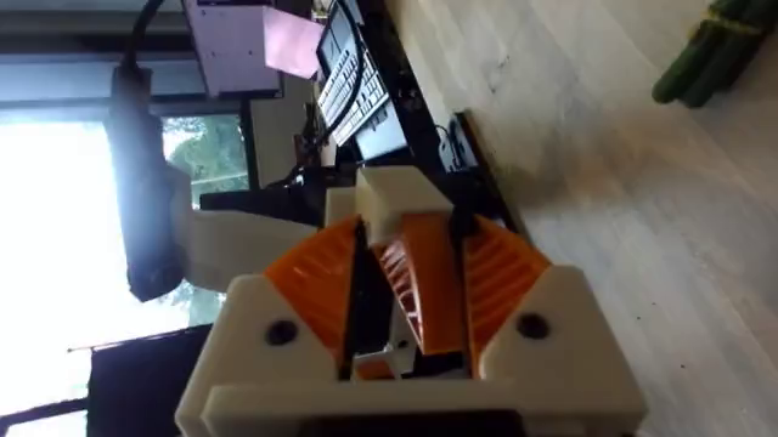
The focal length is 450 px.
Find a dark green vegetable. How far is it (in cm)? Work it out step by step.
Pixel: (714, 60)
Endpoints: (692, 34), (744, 70)
Size in the image = sqrt((744 - 692)**2 + (70 - 34)**2) = 63 px
Physical size ~ 3.3 cm
Distance = focal length * physical size / size in the image = 450 * 3.3 / 63 = 23.6 cm
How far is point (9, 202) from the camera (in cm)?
289.5
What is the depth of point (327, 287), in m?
0.14
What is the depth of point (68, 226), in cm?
298.4
